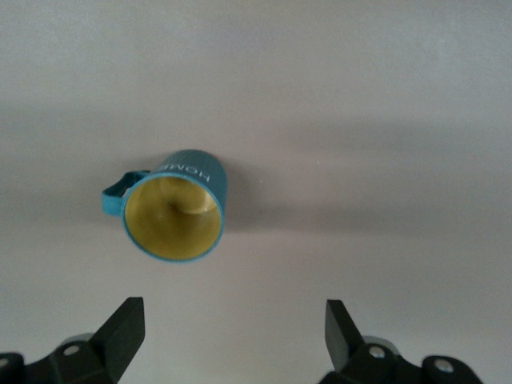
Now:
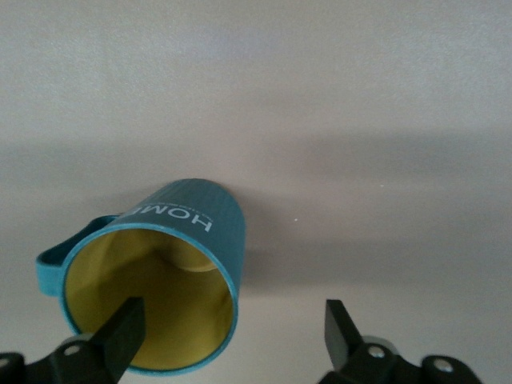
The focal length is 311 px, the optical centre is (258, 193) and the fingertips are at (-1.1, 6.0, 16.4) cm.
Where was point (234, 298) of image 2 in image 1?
[222, 218]
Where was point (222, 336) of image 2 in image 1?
[213, 242]
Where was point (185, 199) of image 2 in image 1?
[193, 162]
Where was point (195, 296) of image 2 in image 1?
[192, 226]
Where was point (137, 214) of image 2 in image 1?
[167, 169]
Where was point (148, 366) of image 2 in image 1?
[165, 256]
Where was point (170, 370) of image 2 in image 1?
[178, 260]
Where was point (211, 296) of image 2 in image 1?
[203, 226]
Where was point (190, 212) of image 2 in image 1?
[197, 169]
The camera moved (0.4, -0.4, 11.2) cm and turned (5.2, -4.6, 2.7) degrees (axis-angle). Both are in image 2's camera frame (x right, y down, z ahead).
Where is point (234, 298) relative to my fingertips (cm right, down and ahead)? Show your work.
Same point in image 1: (222, 218)
Lens distortion: small
Without the rotation = (222, 218) rotated by (-5.2, 4.6, -2.7) degrees = (249, 248)
Disparity in y = 248 - 298 = -50 px
Pixels from centre = 248 - 193 = 55 px
Depth = (focal length · move down - pixels from centre · move ahead) / disparity = (311 · (-0.4) - 55 · 11.2) / (-50) = (-124.4 - 616) / (-50) = -740.4 / (-50) = 14.8 cm
Right of the camera = (x - centre x) · depth / focal length = (234 - 258) · 14.8 / 311 = -1.1 cm
Down from the camera = (y - centre y) · depth / focal length = (298 - 193) · 14.8 / 311 = 5.0 cm
From the fingertips = (right, down, depth) - fingertips = (-1.1, 5.0, 14.8) - (-1.1, 6.0, 16.4) = (0.0, -1.0, -1.6) cm
Between the fingers? maybe
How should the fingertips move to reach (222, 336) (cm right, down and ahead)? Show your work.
Same point in image 1: (213, 242)
Lens distortion: small
Without the rotation = (213, 242) rotated by (-5.2, 4.6, -2.7) degrees = (241, 272)
Disparity in y = 272 - 336 = -64 px
Pixels from centre = 272 - 193 = 79 px
Depth = (focal length · move down - pixels from centre · move ahead) / disparity = (311 · (-0.4) - 79 · 11.2) / (-64) = (-124.4 - 884.8) / (-64) = -1009.2 / (-64) = 15.8 cm
Right of the camera = (x - centre x) · depth / focal length = (222 - 258) · 15.8 / 311 = -1.8 cm
Down from the camera = (y - centre y) · depth / focal length = (336 - 193) · 15.8 / 311 = 7.3 cm
From the fingertips = (right, down, depth) - fingertips = (-1.8, 7.3, 15.8) - (-1.1, 6.0, 16.4) = (-0.7, 1.3, -0.6) cm
Between the fingers? maybe
